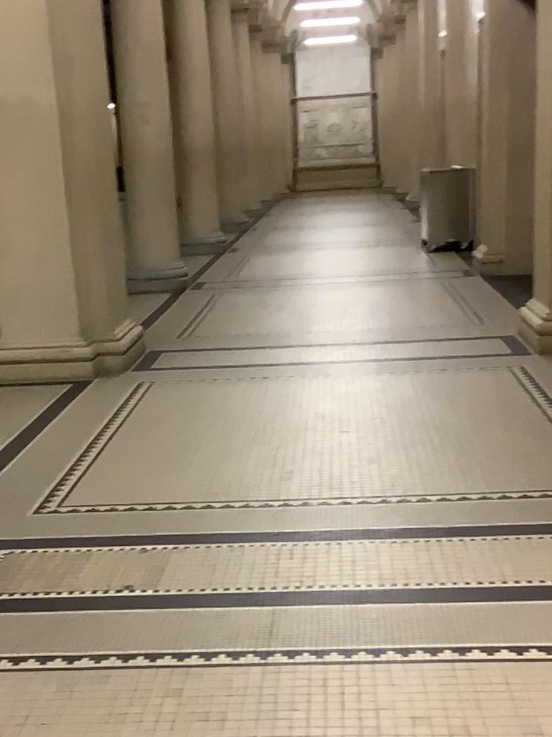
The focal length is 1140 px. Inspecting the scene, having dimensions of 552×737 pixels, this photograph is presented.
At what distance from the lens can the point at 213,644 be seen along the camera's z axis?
3.30m

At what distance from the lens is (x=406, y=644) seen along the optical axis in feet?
10.6

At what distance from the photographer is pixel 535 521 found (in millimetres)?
4201

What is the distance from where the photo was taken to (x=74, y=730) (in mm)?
2828

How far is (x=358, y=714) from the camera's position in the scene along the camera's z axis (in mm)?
2850

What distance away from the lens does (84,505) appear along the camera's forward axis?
459cm

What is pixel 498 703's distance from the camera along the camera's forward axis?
2.86 metres
